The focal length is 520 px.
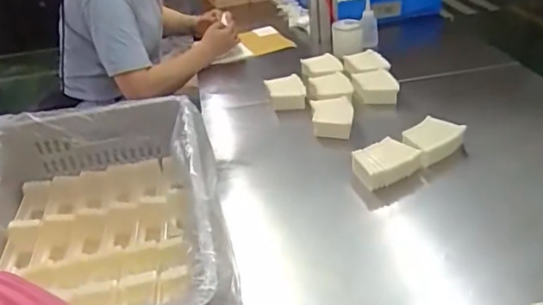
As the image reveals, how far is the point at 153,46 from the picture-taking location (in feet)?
4.606

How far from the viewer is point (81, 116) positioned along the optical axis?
0.945 metres

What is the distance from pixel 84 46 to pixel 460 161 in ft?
3.212

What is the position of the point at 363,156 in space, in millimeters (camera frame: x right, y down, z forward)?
(167, 7, 939)

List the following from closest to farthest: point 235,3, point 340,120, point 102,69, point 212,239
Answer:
point 212,239, point 340,120, point 102,69, point 235,3

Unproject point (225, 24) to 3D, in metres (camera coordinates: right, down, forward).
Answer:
(-0.135, -0.375, 1.515)

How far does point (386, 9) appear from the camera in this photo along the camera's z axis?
5.953ft

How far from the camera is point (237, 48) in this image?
1562mm

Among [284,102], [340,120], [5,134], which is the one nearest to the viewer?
[5,134]

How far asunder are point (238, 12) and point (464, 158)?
1400 millimetres

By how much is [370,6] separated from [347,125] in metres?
0.877

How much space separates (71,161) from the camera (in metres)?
0.998

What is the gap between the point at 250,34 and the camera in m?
1.752

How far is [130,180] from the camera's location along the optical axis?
3.371 ft

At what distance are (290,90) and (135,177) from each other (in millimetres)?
410

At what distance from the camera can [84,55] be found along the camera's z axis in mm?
1383

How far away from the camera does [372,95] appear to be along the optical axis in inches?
46.90

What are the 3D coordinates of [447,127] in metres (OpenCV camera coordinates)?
(0.337, -0.049, 0.984)

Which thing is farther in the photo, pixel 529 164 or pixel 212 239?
pixel 529 164

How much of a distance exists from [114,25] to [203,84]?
28.5 centimetres

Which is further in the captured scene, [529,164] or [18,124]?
[529,164]

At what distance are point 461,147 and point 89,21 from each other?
940 millimetres

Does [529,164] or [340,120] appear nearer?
[340,120]
